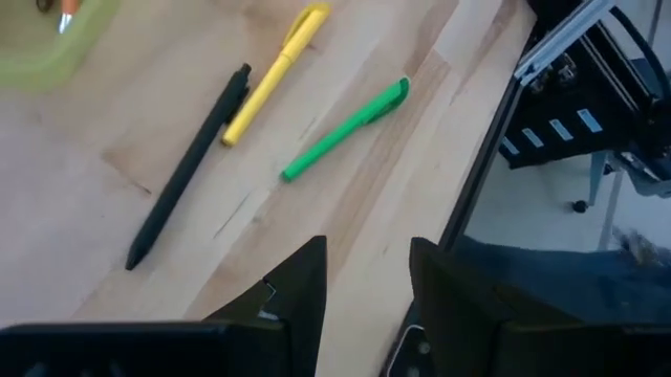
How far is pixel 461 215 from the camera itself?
31.2 cm

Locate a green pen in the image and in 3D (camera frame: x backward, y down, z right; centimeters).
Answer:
(346,129), at (-25.5, -4.7, 0.6)

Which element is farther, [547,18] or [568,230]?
[568,230]

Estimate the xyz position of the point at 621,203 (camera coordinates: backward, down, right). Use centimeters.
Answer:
(-208.7, 7.0, 175.9)

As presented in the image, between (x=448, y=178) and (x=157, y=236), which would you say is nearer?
(x=157, y=236)

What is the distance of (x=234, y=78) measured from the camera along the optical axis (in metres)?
0.224

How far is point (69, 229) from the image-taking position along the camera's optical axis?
0.177 m

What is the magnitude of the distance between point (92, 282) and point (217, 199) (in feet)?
0.256

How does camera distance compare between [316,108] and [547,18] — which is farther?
[547,18]

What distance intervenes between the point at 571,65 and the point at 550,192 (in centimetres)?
155.1

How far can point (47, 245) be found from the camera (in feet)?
0.565

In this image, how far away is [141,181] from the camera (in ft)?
0.640

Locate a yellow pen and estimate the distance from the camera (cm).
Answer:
[275, 73], 23.4 cm

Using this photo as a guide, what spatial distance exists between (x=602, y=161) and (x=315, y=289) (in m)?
2.420

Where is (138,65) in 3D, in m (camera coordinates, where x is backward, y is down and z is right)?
(-0.202, -0.076, -0.120)

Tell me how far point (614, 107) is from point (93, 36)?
0.592m

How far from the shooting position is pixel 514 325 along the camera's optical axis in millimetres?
56

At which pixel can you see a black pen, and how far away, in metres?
(190, 169), 0.203 metres

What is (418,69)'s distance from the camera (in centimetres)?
31.0

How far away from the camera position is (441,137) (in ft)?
1.029
